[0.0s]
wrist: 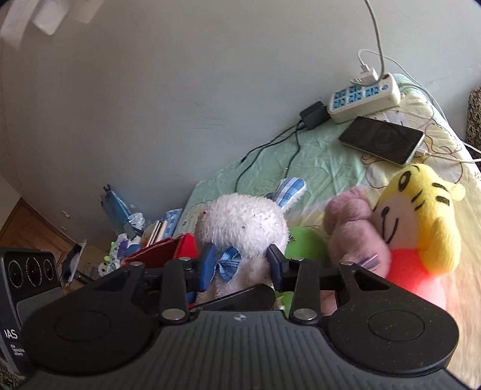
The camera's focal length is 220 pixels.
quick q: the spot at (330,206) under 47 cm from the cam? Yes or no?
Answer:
Yes
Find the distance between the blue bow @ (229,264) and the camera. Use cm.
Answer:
12.8 cm
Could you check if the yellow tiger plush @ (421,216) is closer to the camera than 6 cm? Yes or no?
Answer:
No
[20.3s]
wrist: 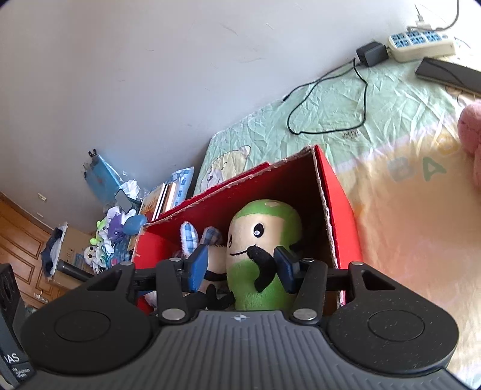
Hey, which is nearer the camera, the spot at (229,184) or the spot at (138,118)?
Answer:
The spot at (229,184)
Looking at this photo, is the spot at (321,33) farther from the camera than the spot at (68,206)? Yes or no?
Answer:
No
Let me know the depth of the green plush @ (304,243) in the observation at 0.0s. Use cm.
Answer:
23.9 cm
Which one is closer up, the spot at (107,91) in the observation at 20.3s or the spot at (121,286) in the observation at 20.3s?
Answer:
The spot at (121,286) in the observation at 20.3s
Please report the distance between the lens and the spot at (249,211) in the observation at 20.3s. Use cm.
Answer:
21.0 cm
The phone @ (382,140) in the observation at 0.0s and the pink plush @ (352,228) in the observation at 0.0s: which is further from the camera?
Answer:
The phone
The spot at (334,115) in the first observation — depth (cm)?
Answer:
42.1 cm
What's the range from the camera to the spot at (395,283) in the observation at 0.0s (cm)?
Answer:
13.0 cm
